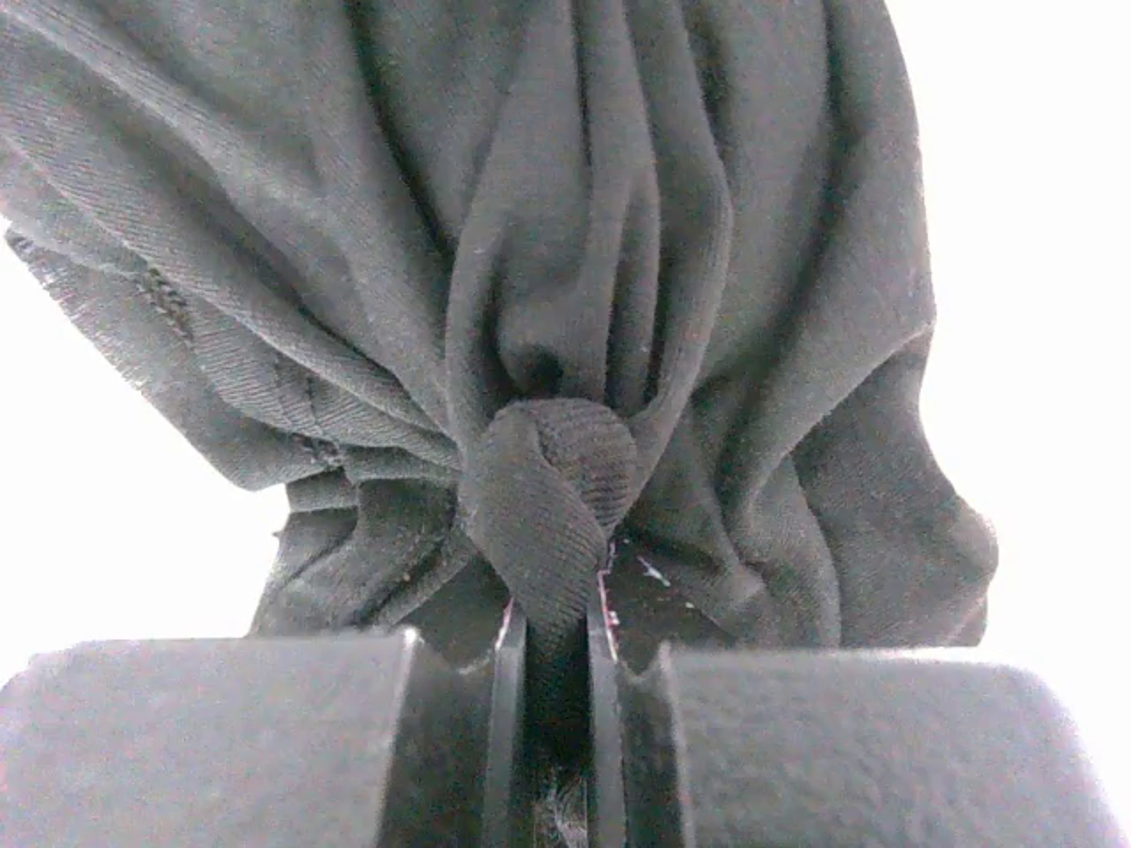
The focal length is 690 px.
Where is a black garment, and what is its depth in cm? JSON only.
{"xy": [516, 281], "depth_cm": 11.0}
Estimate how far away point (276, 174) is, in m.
0.12
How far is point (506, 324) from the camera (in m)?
0.11
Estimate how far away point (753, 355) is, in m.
0.14
